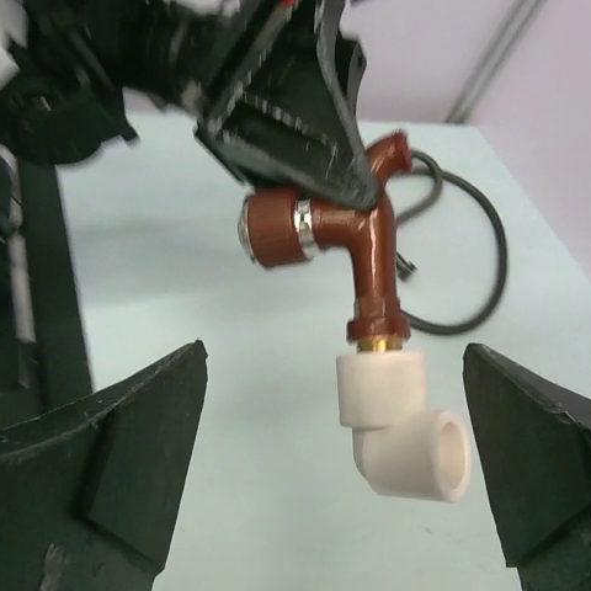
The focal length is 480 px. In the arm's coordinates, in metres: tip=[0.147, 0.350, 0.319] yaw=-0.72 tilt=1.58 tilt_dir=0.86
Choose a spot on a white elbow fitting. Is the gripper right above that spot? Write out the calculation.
White elbow fitting: at (413, 450)
Spot straight below the gripper: (219, 556)
Offset right in the image ~ 0.040 m
Offset up in the image ~ -0.014 m (measured in the arm's xy plane; from this camera angle, the point appears above the landing spot)
Image right, in the arm's axes = (cos(yaw), sin(yaw)) = (cos(-0.72), sin(-0.72)) = (0.752, -0.659)
Image up, in the arm's axes = (-sin(yaw), cos(yaw)) = (0.659, 0.752)
Move = offset right * image right + offset up * image up = 0.040 * (0.752, -0.659) + (-0.014) * (0.659, 0.752) = (0.021, -0.037) m
Goal = tip + move = (0.147, 0.350) + (0.021, -0.037) = (0.168, 0.313) m
Distance to move = sqrt(0.021**2 + (-0.037)**2) = 0.043 m
Lined up (within 0.02 m)? 0.043 >= 0.02, so no
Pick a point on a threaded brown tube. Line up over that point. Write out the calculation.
Threaded brown tube: at (363, 233)
Spot straight below the gripper: (219, 556)
Offset right in the image ~ 0.017 m
Offset up in the image ~ 0.072 m
Image right, in the arm's axes = (cos(yaw), sin(yaw)) = (cos(-0.72), sin(-0.72)) = (0.752, -0.659)
Image up, in the arm's axes = (-sin(yaw), cos(yaw)) = (0.659, 0.752)
Move = offset right * image right + offset up * image up = 0.017 * (0.752, -0.659) + 0.072 * (0.659, 0.752) = (0.060, 0.043) m
Goal = tip + move = (0.147, 0.350) + (0.060, 0.043) = (0.207, 0.393) m
Distance to move = sqrt(0.060**2 + 0.043**2) = 0.074 m
Lined up before moving (within 0.02 m)? 0.074 >= 0.02, so no
